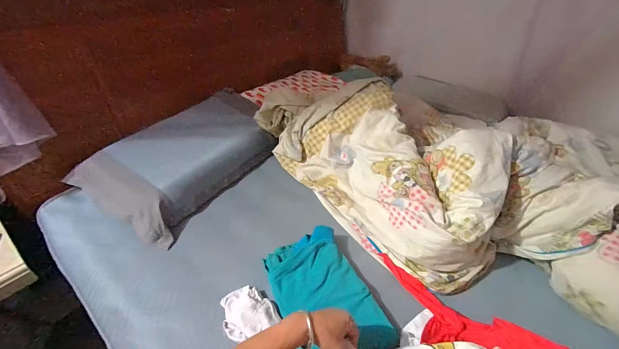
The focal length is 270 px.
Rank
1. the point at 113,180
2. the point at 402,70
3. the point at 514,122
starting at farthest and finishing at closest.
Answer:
the point at 402,70 → the point at 514,122 → the point at 113,180

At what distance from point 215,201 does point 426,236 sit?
0.63 meters

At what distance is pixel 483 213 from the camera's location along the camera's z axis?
2.122 ft

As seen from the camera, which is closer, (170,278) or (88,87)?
(170,278)

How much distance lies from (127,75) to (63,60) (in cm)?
21.3

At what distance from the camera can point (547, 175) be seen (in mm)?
761

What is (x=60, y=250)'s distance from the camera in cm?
73.2

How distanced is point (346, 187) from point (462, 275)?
406mm

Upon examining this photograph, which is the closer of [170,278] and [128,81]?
[170,278]

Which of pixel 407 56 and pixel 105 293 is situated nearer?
pixel 105 293

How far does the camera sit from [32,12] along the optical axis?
28.45 inches

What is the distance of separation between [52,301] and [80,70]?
73.8cm

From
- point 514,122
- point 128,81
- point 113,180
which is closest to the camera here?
point 113,180

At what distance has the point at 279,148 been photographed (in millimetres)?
987

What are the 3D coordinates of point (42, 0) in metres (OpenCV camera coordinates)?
(-0.732, -0.476, 0.740)

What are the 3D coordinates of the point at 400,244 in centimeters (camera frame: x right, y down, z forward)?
(25.0, 19.3, 73.8)

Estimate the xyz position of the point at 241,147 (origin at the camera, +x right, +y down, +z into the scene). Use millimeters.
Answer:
(-251, -101, 993)

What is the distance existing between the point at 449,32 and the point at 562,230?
3.908 feet

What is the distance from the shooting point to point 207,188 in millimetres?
852

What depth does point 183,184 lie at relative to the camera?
787mm

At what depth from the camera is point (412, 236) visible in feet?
2.33

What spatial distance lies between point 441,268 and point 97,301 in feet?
2.73

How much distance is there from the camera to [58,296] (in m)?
0.87
